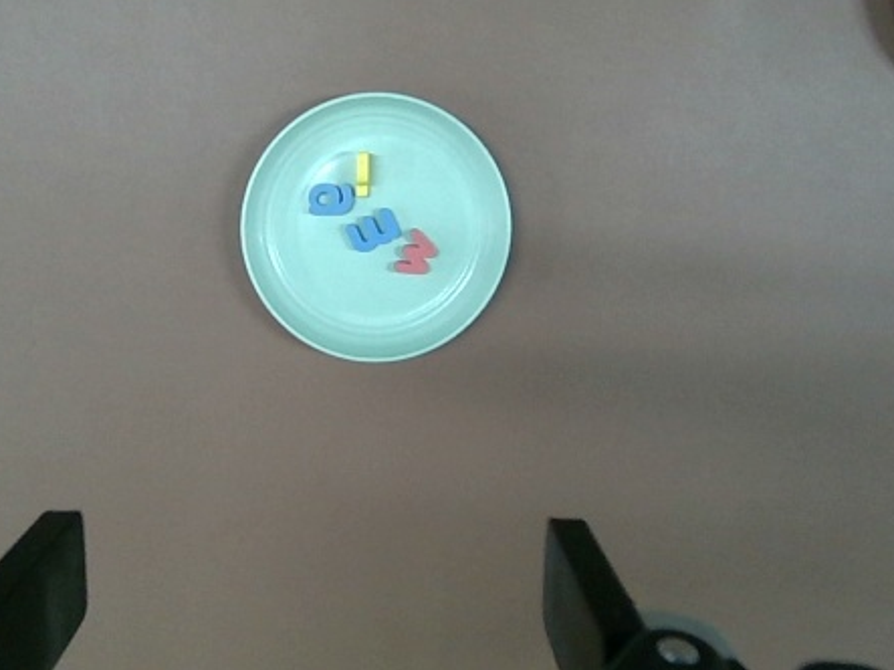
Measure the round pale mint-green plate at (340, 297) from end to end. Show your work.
Physical size ≈ 19.9 cm
Endpoints: (241, 227), (509, 227)
Size in the image = 509 - 241 = 268 px
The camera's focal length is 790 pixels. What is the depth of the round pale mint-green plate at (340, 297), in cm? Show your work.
Distance = focal length · physical size / size in the image = 790 · 19.9 / 268 = 58.7 cm
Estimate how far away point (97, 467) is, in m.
0.62
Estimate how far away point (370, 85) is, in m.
0.59
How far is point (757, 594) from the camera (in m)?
0.66
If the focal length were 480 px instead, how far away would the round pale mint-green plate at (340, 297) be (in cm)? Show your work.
Distance = focal length · physical size / size in the image = 480 · 19.9 / 268 = 35.6 cm
